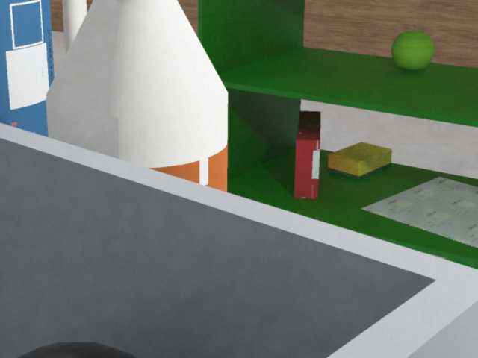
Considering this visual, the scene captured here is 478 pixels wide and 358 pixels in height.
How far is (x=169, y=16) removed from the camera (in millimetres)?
279

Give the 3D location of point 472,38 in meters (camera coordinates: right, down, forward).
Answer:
(0.982, -0.592, 3.540)

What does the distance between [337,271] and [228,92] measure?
3.667ft

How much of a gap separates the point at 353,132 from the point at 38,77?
2619 millimetres

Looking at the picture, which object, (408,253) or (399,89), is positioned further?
(399,89)

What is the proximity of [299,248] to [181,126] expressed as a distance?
0.102 m

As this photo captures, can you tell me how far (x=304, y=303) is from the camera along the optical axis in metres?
0.186

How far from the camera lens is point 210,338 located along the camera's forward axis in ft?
0.687

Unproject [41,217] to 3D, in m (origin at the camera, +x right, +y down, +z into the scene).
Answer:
(-0.057, 0.011, 0.244)

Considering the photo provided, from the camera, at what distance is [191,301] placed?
0.211m

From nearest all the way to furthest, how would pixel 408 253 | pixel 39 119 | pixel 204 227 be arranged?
pixel 408 253
pixel 204 227
pixel 39 119

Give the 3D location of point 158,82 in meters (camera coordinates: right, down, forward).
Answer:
(-0.026, -0.031, 0.272)

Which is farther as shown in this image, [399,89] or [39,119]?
[399,89]

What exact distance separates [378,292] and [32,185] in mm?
115

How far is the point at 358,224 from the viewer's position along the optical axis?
1.174 metres

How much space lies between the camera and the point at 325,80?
1218mm

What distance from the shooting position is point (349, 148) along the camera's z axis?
4.614 feet

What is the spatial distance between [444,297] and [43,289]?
138 millimetres

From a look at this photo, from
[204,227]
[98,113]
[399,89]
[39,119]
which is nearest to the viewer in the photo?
[204,227]

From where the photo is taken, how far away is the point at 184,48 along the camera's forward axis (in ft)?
0.918

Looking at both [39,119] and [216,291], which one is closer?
[216,291]

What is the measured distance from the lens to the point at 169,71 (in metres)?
0.274
